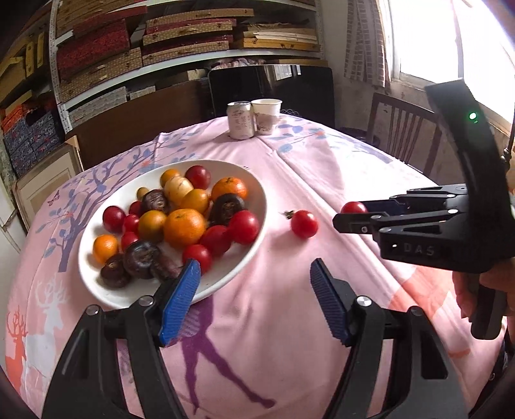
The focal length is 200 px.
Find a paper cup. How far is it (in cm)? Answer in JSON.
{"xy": [267, 109], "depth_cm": 42.6}
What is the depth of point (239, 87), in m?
1.003
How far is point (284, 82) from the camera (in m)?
1.102
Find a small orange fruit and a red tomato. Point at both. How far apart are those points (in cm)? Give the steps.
Small orange fruit: at (106, 243), depth ≈ 18.0 cm
Red tomato: at (197, 252), depth ≈ 17.2 cm
Offset across the image ≈ 11.9 cm
Depth offset = 18.0 - 17.2 = 0.8 cm
Straight-line distance = sqrt(offset across the image^2 + depth offset^2) = sqrt(11.9^2 + 0.8^2) = 11.9 cm
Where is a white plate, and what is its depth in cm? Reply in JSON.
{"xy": [108, 296], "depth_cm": 14.0}
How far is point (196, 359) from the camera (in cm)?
12.7
